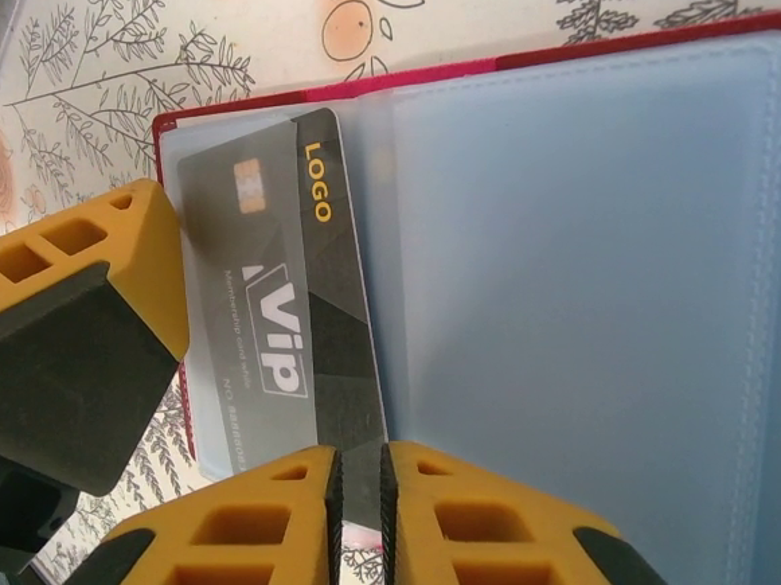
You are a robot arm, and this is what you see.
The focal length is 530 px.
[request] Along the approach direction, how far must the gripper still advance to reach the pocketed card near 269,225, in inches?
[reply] The pocketed card near 269,225: 1.5 inches.
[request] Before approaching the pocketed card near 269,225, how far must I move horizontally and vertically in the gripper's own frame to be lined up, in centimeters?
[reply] Shift 2.0 centimeters left and 3.2 centimeters up.
